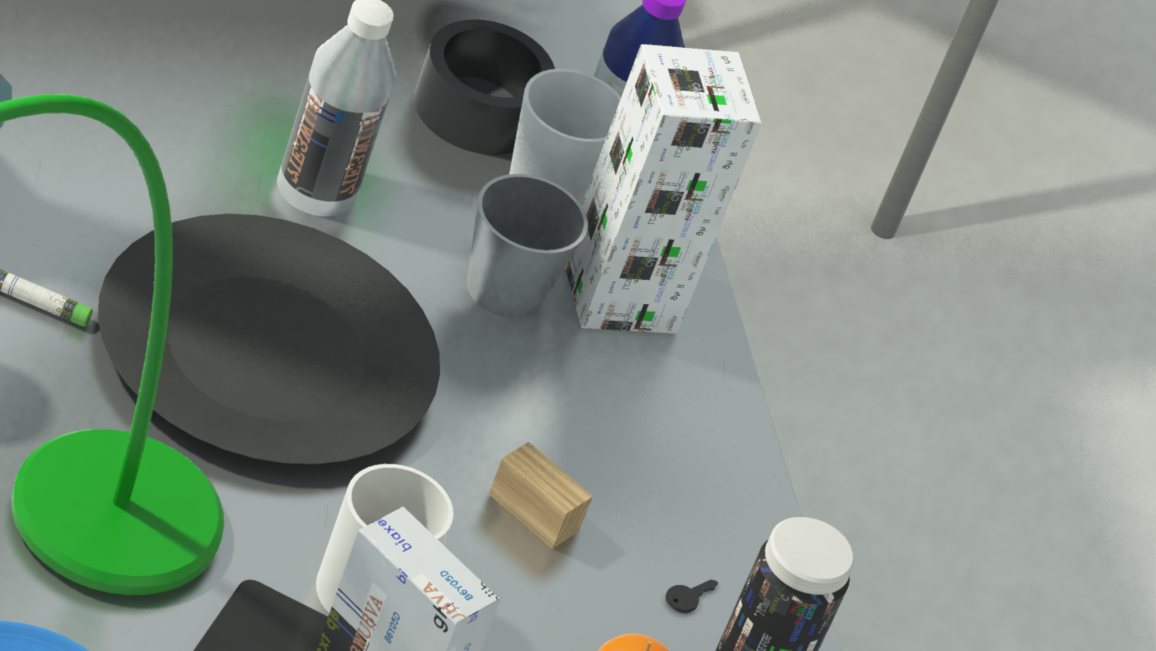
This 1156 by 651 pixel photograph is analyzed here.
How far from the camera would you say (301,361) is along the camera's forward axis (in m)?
3.006

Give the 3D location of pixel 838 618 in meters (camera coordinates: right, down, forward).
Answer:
(0.251, 0.282, 4.170)

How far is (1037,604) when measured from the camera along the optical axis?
4.260 metres

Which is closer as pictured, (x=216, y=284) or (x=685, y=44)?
(x=216, y=284)

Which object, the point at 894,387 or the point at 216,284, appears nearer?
the point at 216,284

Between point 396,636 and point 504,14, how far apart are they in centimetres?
80.6

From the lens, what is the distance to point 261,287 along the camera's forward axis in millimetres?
3049

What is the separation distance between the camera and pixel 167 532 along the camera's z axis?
2836 mm

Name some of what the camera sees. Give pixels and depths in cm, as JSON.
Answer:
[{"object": "key", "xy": [688, 596], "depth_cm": 294.6}, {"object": "cup", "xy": [522, 243], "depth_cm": 312.8}]

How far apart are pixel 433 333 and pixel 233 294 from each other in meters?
0.143

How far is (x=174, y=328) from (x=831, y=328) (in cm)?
157.3

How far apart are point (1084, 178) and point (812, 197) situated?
345 millimetres

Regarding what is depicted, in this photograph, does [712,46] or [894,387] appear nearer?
[894,387]

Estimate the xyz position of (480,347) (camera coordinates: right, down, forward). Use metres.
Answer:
(-0.069, 0.016, 3.072)

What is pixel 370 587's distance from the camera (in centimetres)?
267.4

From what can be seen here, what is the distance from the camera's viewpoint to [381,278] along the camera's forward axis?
3.073 metres

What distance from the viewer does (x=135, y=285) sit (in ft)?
9.849

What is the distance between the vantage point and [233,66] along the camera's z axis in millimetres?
3217
